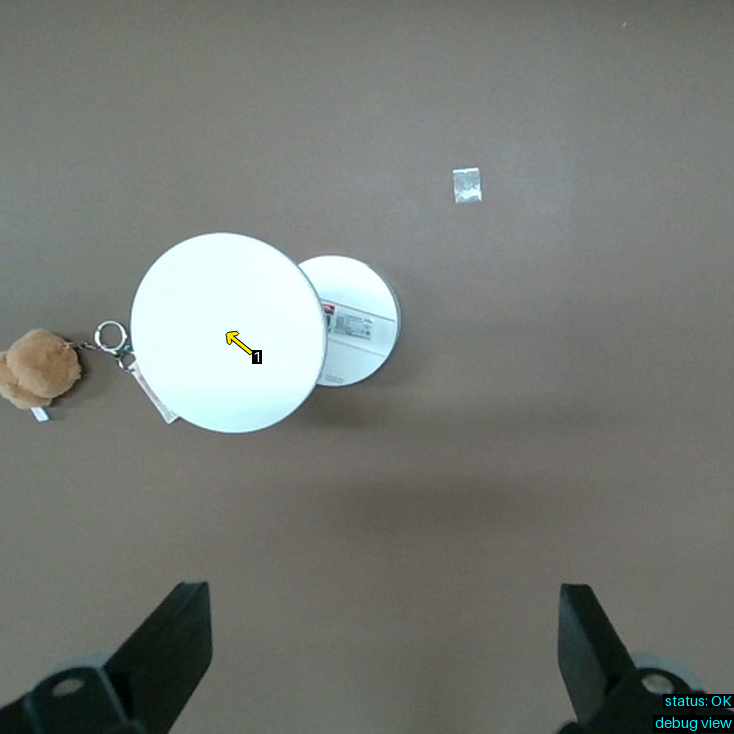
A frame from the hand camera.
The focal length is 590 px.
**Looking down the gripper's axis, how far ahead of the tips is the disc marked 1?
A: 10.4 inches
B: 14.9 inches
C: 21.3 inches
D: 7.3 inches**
D: 7.3 inches

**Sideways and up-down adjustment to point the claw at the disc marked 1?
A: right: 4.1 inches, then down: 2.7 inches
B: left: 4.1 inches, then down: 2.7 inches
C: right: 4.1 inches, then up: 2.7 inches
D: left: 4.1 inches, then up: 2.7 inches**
D: left: 4.1 inches, then up: 2.7 inches

